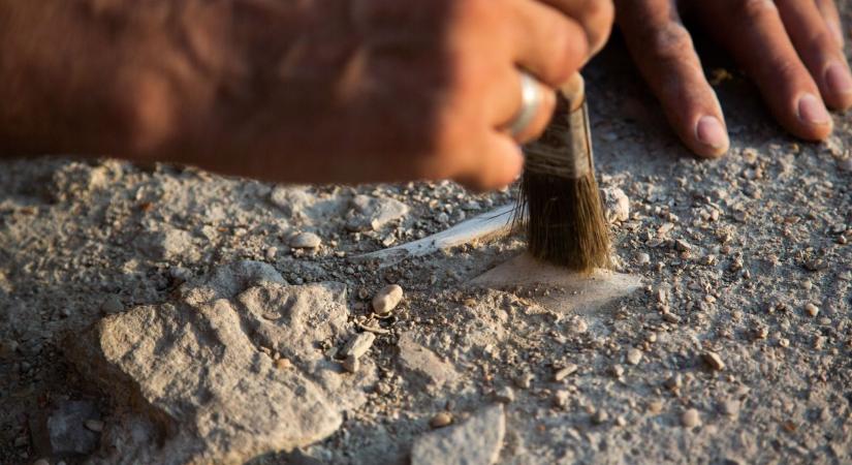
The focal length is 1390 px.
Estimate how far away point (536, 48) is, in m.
0.40
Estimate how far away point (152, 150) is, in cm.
38.6
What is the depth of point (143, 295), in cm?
51.8
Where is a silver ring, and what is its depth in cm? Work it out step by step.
Pixel: (526, 104)
Endpoints: (516, 136), (531, 74)
Span in pixels = sqrt((531 - 516)^2 + (136 - 74)^2) = 64 px
Actual span: about 1.9 cm
Depth = focal length * actual span / span in pixels = 1390 * 1.9 / 64 = 41.3 cm
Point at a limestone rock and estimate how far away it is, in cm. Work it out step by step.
Pixel: (374, 212)
Endpoints: (349, 218), (407, 207)
Span in pixels = sqrt((407 - 349)^2 + (218 - 207)^2) = 59 px
Actual span: about 2.3 cm
Depth = focal length * actual span / span in pixels = 1390 * 2.3 / 59 = 54.2 cm
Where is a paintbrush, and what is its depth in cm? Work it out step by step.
Pixel: (565, 190)
Endpoints: (561, 89), (567, 267)
Span in pixels = sqrt((567 - 561)^2 + (267 - 89)^2) = 178 px
Actual span: about 6.3 cm
Depth = focal length * actual span / span in pixels = 1390 * 6.3 / 178 = 49.2 cm
